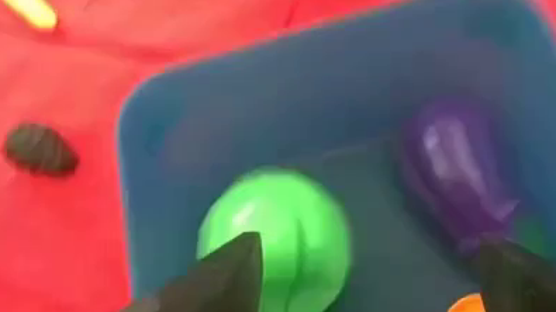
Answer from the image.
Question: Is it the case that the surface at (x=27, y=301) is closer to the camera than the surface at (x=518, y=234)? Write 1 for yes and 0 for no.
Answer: 0

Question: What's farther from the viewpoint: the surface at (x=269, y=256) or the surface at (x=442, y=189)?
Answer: surface at (x=442, y=189)

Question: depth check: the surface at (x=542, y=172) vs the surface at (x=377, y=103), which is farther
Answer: surface at (x=377, y=103)

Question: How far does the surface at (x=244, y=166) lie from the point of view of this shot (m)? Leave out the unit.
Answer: 0.183

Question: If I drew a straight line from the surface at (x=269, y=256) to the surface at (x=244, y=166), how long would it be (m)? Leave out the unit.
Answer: 0.058

